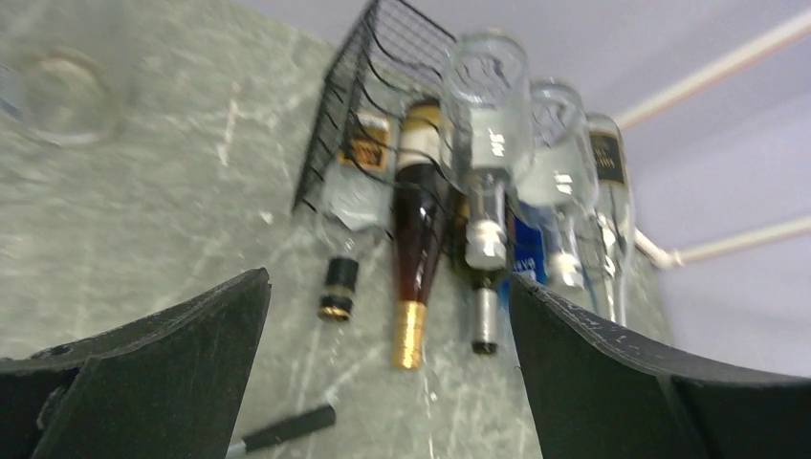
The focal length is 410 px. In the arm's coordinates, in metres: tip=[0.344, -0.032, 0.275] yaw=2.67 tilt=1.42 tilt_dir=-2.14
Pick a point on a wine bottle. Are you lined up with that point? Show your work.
Wine bottle: pixel (485, 277)
Going straight down, the gripper lands at: (221, 376)
Gap right in the image ≈ 0.247 m
Gap up in the image ≈ 0.125 m
Image right, in the arm's axes = (cos(yaw), sin(yaw)) = (cos(2.67), sin(2.67)) = (-0.891, 0.454)
Image up, in the arm's axes = (-sin(yaw), cos(yaw)) = (-0.454, -0.891)
Move = gap right × image right + gap up × image up = 0.247 × (-0.891, 0.454) + 0.125 × (-0.454, -0.891) = (-0.277, 0.001) m
Goal = tip + move = (0.344, -0.032) + (-0.277, 0.001) = (0.067, -0.031) m
Distance to move = √((-0.277)² + 0.001²) = 0.277 m
Lined up (within 0.02 m)? 0.277 ≥ 0.02, so no
